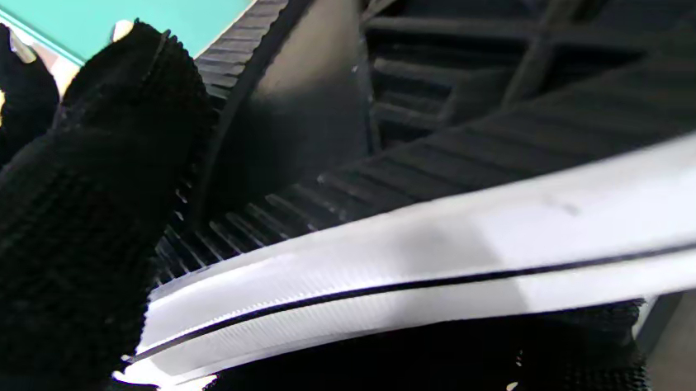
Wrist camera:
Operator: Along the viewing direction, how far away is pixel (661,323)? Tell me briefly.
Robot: I'd say 39.0 cm.
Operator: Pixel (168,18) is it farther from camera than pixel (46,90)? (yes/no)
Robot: yes
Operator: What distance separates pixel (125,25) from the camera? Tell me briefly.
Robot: That's 35.3 cm.
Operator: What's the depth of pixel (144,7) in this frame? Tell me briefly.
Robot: 35.9 cm from the camera.
